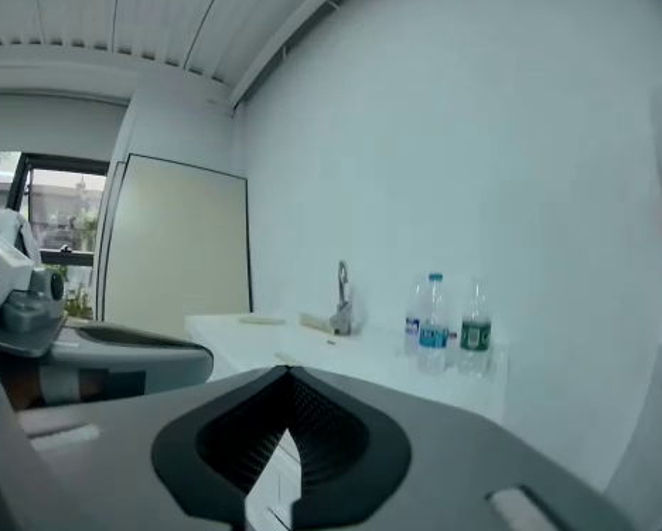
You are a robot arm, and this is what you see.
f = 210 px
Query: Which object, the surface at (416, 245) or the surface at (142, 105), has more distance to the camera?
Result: surface at (142, 105)
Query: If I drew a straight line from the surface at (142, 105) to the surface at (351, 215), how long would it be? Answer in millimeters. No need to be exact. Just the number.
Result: 2115
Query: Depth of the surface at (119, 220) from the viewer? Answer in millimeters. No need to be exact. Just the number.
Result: 879
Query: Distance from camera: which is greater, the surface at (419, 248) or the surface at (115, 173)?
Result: surface at (115, 173)
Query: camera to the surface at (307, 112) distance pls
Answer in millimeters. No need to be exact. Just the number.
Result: 1081
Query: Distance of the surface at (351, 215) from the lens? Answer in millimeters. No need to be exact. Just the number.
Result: 859
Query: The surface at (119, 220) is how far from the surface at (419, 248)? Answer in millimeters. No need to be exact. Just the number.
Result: 1541
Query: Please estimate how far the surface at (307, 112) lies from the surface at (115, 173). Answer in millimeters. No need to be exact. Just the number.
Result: 1469
